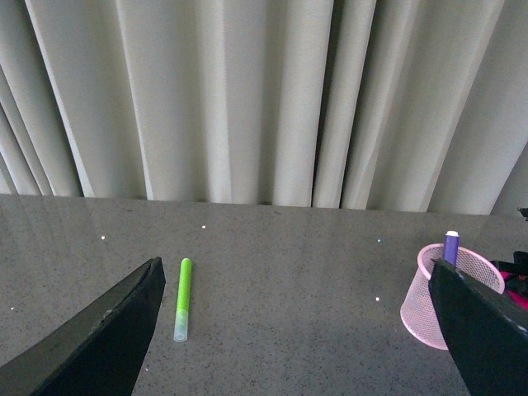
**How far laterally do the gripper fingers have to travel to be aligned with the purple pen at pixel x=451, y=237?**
0.218 m to the right

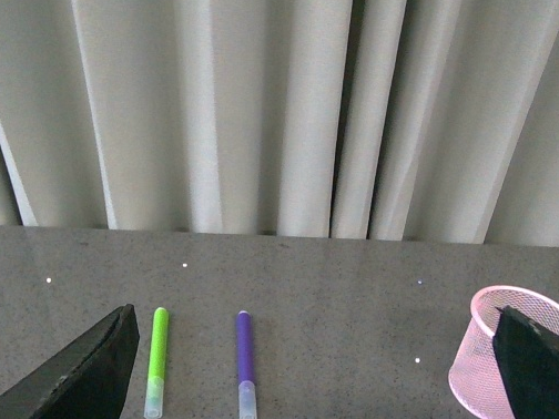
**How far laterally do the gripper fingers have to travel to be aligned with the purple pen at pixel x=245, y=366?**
0.034 m to the left

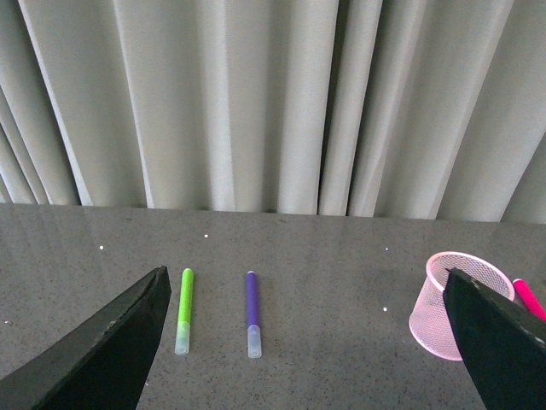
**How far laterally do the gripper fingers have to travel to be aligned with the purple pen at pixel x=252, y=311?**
0.035 m to the left

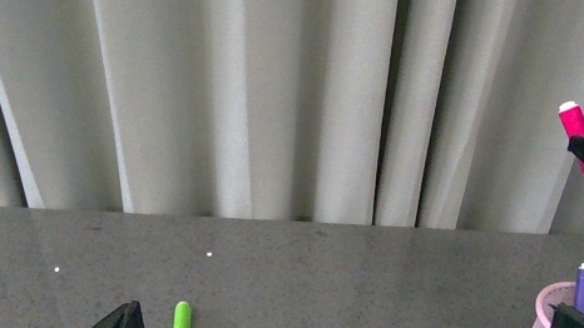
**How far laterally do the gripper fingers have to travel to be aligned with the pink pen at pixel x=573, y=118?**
0.179 m to the right

